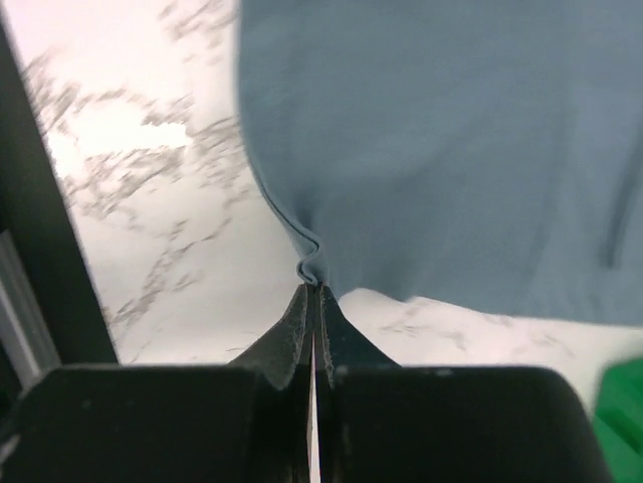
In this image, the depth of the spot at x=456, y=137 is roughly 20.0 cm.
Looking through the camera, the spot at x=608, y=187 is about 23.1 cm away.
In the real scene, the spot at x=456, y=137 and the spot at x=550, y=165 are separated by 6.2 cm, point to point.
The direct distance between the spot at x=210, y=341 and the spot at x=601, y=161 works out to 24.4 cm.
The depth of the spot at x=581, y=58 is 19.6 cm.
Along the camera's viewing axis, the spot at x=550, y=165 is 21.7 cm out.
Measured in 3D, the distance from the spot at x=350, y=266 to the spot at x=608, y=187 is 16.3 cm.
